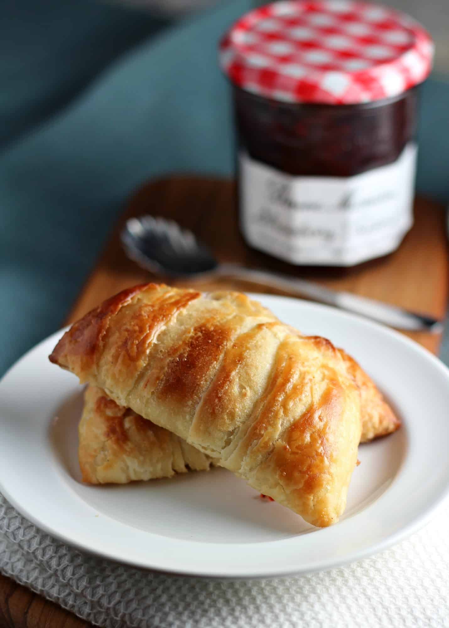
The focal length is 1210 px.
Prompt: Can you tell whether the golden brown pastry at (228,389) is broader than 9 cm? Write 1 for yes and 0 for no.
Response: 0

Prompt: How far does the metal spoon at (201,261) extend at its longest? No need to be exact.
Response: Around 14 cm, longest side.

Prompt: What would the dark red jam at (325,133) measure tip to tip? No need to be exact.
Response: About 7 cm, I think.

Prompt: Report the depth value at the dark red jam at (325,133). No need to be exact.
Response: Around 48 cm.

